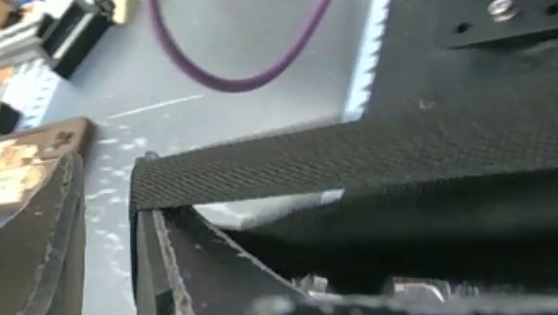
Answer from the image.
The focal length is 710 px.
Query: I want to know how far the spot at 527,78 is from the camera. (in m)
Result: Approximately 0.335 m.
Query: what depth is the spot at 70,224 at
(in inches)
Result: Approximately 3.9 in.
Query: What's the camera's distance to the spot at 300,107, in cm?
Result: Approximately 41.6 cm.
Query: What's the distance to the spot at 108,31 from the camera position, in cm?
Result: Approximately 63.4 cm.
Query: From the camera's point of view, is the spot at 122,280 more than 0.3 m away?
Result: Yes.
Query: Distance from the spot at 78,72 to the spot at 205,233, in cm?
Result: Approximately 56.4 cm.
